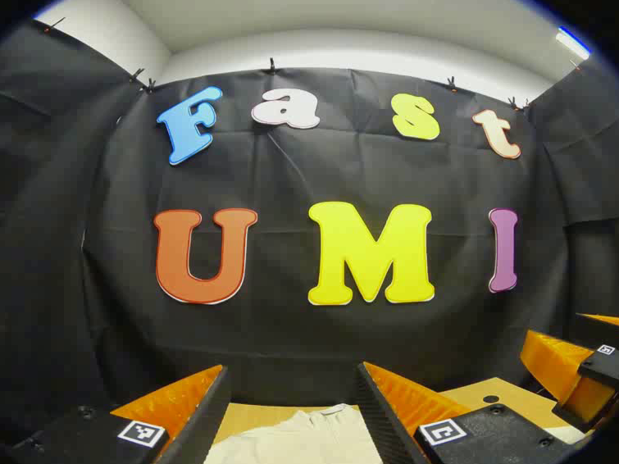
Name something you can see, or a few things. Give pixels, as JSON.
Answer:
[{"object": "wooden table", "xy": [504, 397]}]

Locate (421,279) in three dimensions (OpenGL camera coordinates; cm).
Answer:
(29.5, -13.5, -62.9)

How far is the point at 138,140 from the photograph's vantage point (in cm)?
71.0

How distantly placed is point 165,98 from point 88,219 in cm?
58.3

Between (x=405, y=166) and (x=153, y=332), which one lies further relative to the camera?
(x=405, y=166)

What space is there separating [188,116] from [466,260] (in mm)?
1013

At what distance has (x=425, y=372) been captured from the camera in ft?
1.904

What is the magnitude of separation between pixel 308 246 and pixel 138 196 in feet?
1.784

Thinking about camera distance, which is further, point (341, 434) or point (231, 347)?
point (231, 347)

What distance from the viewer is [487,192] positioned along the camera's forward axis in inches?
27.08

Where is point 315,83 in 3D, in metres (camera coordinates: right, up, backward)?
(0.027, 0.612, -0.803)

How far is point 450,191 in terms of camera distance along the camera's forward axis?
27.64 inches

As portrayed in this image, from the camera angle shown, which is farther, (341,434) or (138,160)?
(138,160)

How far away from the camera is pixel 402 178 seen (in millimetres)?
706

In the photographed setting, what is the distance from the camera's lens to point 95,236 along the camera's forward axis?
0.584 metres

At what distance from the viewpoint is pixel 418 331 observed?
60.2 centimetres

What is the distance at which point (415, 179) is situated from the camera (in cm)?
70.7

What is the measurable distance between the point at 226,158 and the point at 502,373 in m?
1.208
